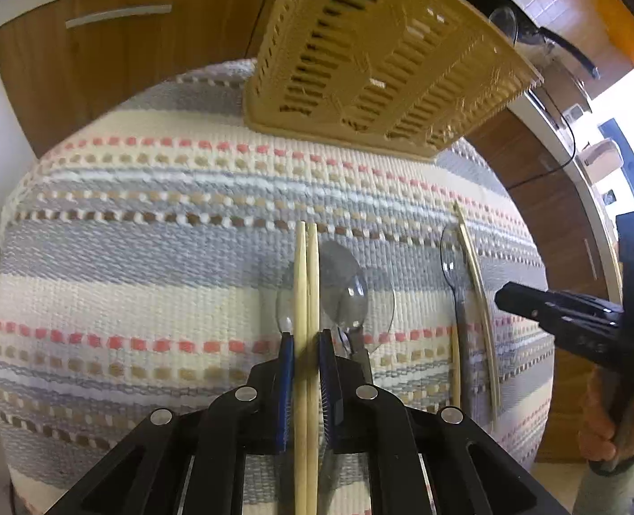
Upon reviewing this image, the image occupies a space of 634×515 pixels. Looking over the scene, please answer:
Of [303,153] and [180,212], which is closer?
[180,212]

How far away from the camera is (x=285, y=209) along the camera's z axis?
0.167 metres

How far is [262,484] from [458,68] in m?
0.270

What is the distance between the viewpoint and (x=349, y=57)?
124 mm

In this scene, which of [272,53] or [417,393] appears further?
[417,393]

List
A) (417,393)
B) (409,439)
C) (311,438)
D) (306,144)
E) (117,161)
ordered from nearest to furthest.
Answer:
(409,439), (311,438), (117,161), (417,393), (306,144)

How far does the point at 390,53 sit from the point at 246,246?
0.457 ft

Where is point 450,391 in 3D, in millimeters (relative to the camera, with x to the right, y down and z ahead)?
(104, 101, 176)

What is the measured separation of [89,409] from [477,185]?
15.43 inches

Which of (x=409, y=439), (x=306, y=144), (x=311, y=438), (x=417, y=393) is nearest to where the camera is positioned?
(x=409, y=439)

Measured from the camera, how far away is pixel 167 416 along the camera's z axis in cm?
5.9

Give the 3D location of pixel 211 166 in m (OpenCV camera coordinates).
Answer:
(-0.065, -0.057, 0.157)

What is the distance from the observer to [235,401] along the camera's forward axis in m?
0.070

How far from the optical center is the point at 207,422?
0.195 ft

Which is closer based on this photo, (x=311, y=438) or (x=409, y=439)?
(x=409, y=439)

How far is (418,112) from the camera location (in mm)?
171

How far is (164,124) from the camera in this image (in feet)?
0.500

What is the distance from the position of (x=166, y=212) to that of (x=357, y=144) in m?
0.148

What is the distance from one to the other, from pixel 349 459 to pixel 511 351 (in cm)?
20.5

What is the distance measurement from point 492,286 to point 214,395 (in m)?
0.255

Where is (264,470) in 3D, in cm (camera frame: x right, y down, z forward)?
(-2.7, 11.4, 11.4)

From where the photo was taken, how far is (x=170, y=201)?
14.1 centimetres

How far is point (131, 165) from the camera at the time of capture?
13.6 cm
